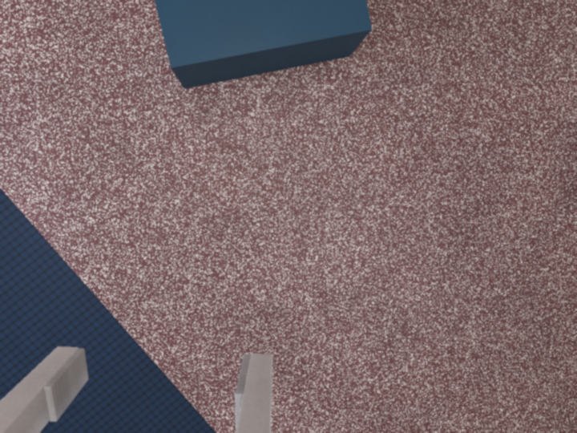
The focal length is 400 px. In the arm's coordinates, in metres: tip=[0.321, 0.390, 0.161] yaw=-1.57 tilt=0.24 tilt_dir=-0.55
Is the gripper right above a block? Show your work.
Block: pixel (256, 35)
Spot straight below the gripper: (217, 247)
Error right in the picture ~ 0.028 m
Error up in the picture ~ 0.158 m
Picture right, in the arm's axes = (cos(yaw), sin(yaw)) = (cos(-1.57), sin(-1.57)) = (0.001, -1.000)
Picture up, in the arm's axes = (-sin(yaw), cos(yaw)) = (1.000, 0.001)
Move = error right * picture right + error up * picture up = 0.028 * (0.001, -1.000) + 0.158 * (1.000, 0.001) = (0.158, -0.028) m
Target = tip + move = (0.321, 0.390) + (0.158, -0.028) = (0.479, 0.362) m
Distance to move = sqrt(0.158**2 + (-0.028)**2) = 0.160 m
Lined up (within 0.02 m)? 0.160 >= 0.02, so no
